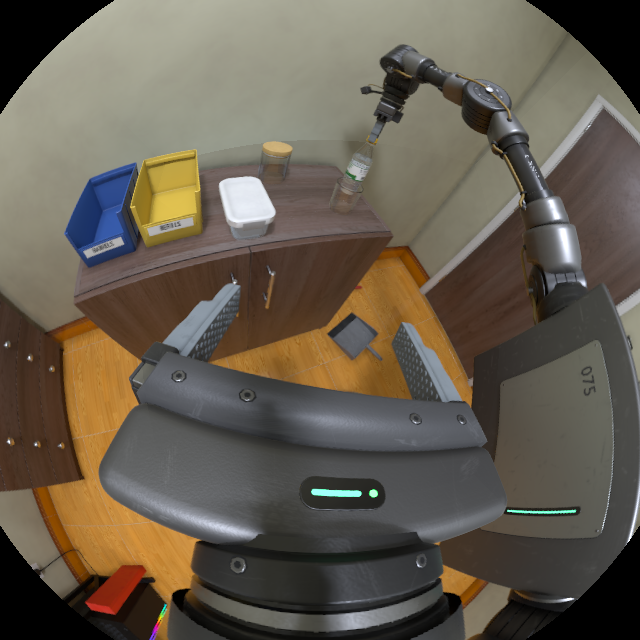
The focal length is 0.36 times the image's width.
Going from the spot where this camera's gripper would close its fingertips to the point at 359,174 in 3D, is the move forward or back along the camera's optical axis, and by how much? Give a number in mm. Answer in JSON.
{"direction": "forward", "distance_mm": 451}

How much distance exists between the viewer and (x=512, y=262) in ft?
3.331

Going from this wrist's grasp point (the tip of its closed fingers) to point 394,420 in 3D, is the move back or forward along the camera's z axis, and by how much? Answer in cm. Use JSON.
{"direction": "back", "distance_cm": 9.2}

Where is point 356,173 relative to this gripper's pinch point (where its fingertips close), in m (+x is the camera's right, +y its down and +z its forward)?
(0.112, -0.450, 0.449)

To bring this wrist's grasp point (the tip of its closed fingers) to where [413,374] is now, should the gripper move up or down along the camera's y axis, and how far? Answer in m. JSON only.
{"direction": "down", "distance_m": 0.034}

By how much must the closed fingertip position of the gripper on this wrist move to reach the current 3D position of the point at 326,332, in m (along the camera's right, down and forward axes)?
(0.037, 0.076, 1.188)

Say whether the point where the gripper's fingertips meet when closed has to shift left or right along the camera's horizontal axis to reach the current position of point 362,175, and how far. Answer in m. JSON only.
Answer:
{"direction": "right", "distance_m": 0.132}

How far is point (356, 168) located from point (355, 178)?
0.117ft

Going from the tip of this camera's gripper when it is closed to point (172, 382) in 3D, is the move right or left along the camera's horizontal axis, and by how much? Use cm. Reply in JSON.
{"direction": "left", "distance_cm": 4.1}

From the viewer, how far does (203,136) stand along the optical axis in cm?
47.5

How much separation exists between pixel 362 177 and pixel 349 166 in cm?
5.4

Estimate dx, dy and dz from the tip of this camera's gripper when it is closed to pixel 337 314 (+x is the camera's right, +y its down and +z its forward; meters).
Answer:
(0.108, -0.032, 1.265)

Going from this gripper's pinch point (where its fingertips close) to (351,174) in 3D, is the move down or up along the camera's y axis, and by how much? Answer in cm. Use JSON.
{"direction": "up", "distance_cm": 45.1}

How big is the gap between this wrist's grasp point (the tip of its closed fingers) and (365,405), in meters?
0.094

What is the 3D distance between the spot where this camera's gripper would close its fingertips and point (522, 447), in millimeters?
293

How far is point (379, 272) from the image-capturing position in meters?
1.703

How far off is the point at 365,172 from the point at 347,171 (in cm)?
5.7

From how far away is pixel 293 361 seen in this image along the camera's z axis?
47.47 inches

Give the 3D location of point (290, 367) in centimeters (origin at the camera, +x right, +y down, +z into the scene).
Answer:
(-15.6, 25.1, 118.6)

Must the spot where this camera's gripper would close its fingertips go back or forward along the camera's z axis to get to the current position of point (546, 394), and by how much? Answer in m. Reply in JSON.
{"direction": "forward", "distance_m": 0.019}
